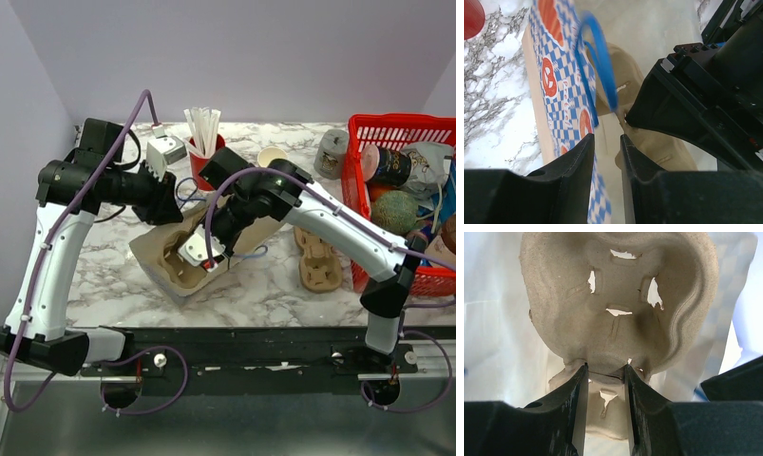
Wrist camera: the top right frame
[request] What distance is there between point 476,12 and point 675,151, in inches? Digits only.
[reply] 17.2
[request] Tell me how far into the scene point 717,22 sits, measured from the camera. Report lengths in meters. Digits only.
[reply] 0.553
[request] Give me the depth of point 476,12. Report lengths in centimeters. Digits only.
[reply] 36.3
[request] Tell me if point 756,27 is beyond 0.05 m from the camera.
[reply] yes
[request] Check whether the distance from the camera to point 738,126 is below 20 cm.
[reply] yes
